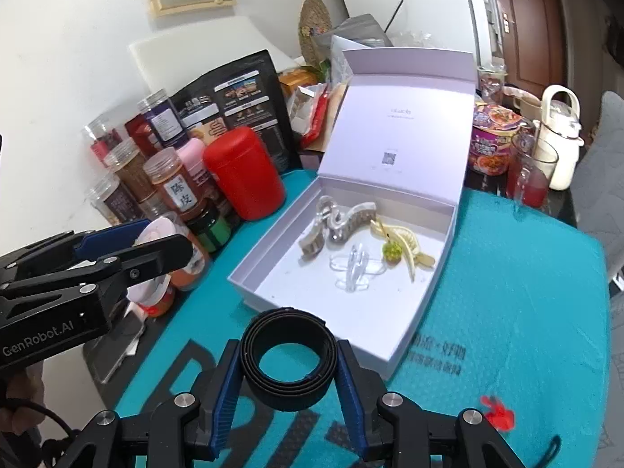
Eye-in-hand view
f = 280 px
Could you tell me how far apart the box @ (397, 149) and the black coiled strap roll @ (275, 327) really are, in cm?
Roughly 34.3 cm in a straight line.
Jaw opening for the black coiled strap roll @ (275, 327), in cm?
I'd put it at 4.0 cm.
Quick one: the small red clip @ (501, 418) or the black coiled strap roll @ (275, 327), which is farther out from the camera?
The small red clip is the more distant one.
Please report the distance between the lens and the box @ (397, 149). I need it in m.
Around 0.345 m.
